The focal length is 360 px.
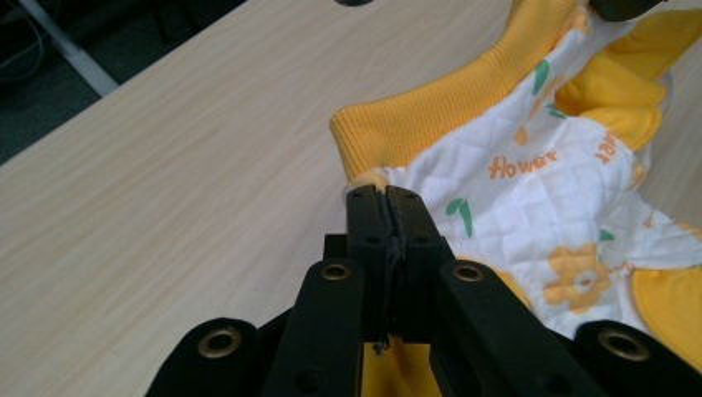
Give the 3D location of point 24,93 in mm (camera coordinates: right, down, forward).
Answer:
(-1173, -378, 1280)

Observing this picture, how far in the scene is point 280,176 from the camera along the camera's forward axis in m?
0.268

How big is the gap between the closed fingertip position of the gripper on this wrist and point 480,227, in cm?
3.8

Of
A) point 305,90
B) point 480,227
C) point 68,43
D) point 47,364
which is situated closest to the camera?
point 480,227

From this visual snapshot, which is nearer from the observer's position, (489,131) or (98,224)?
(489,131)

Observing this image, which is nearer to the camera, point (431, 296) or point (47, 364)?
point (431, 296)

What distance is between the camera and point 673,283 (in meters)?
0.204

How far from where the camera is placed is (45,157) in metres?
0.293

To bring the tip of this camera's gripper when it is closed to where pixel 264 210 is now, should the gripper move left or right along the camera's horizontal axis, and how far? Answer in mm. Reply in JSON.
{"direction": "left", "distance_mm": 71}

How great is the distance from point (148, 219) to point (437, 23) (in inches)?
11.95

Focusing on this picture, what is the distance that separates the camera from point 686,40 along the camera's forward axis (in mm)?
157

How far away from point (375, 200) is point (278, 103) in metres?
0.229

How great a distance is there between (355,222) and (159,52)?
1.522 meters

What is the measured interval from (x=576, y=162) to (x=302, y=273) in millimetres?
164

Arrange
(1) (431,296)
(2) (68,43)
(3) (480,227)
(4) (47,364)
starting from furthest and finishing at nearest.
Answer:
(2) (68,43) > (4) (47,364) > (3) (480,227) > (1) (431,296)

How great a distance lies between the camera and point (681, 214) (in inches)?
9.19

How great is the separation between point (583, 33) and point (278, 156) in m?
0.204

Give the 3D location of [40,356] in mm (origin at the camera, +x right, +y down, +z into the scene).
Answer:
(-189, 96, 217)

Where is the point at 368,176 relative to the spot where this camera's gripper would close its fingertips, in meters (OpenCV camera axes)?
(-0.004, -0.015, 0.009)

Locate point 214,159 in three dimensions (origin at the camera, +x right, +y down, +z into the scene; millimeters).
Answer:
(-107, -31, 281)

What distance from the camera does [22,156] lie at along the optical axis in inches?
11.62

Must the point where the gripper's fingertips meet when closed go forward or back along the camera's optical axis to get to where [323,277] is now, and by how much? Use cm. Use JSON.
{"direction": "back", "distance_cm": 4.3}

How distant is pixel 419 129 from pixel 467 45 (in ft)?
0.777

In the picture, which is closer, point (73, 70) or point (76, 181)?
point (76, 181)

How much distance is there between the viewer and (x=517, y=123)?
135 mm

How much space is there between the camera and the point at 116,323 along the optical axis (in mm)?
224

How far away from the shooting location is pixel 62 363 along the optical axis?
0.214 metres
